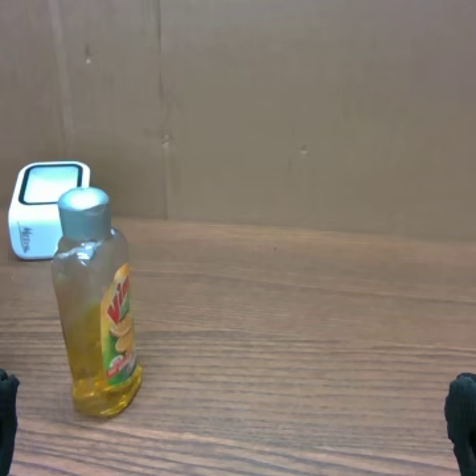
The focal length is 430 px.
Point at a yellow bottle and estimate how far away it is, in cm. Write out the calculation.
Position in the image: (91, 257)
Opposite edges: (58, 306), (128, 298)
Size in pixels = sqrt((128 - 58)^2 + (306 - 298)^2) = 70 px
Real size ≈ 4.6 cm
Distance = focal length * real size / size in pixels = 430 * 4.6 / 70 = 28.3 cm
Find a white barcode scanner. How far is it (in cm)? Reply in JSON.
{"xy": [48, 179], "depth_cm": 54.7}
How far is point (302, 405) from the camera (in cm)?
33.1
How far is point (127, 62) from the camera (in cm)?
56.1
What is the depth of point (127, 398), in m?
0.319
